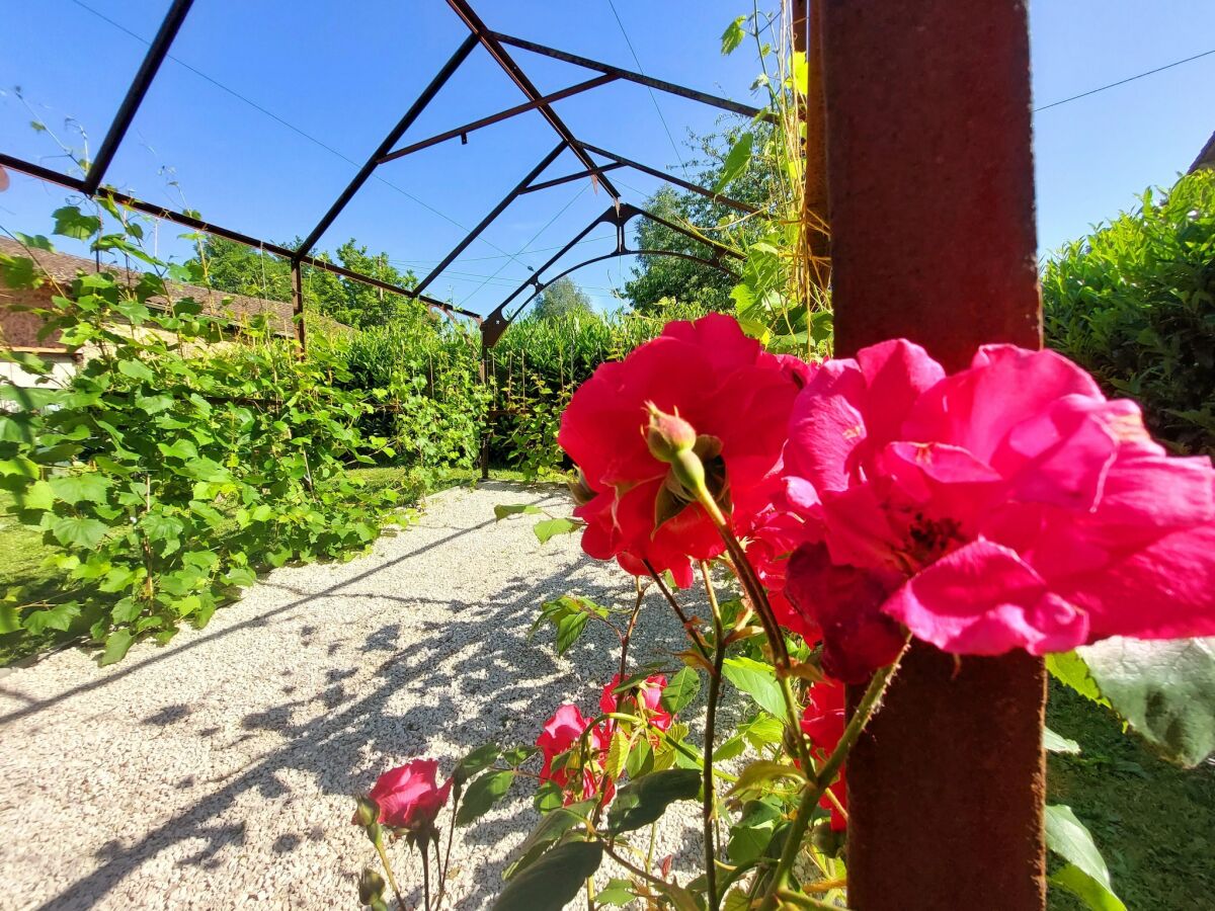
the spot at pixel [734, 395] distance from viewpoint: 7.0 inches
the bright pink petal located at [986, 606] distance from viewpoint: 6.3 inches
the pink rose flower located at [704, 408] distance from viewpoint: 7.1 inches
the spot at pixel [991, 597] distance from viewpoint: 6.3 inches
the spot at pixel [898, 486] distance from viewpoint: 6.5 inches
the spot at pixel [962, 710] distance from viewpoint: 6.8 inches
